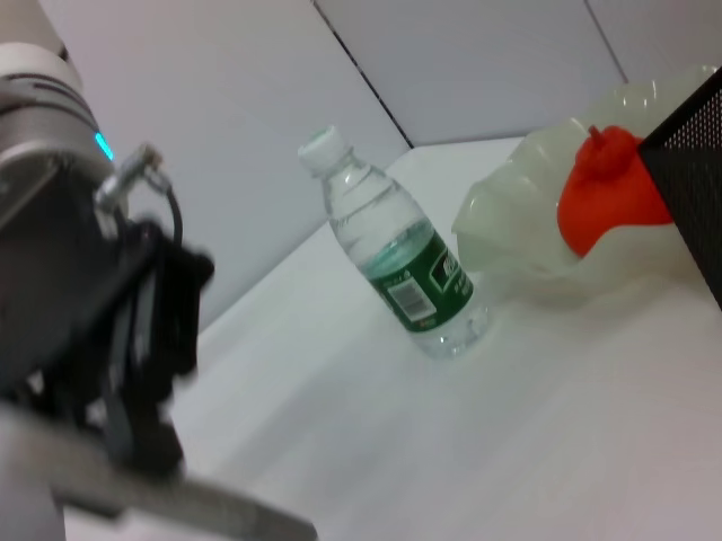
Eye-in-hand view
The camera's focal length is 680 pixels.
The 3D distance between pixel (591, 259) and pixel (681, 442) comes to 11.4cm.
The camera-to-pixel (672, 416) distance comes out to 33.2cm.
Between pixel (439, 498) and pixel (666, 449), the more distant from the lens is pixel (439, 498).
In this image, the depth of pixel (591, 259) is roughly 39.0cm.
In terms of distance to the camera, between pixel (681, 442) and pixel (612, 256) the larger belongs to pixel (612, 256).
